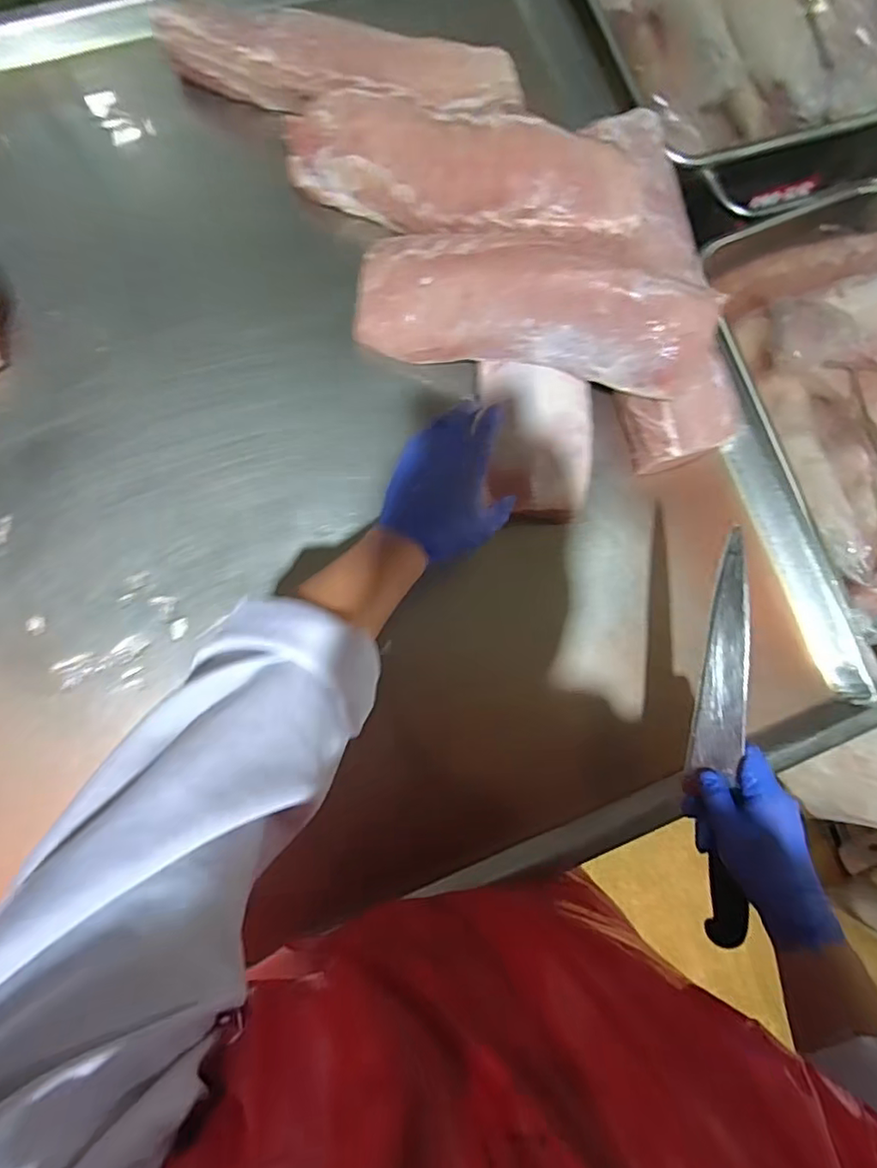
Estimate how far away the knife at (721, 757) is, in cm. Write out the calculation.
Opposite edges: (731, 531), (726, 950)
Physical size across the view: about 36.3 cm
Size in pixels = sqrt((731 - 726)^2 + (950 - 531)^2) = 419 px
Focal length: about 560 px
Depth = focal length * physical size / size in pixels = 560 * 36.3 / 419 = 48.5 cm
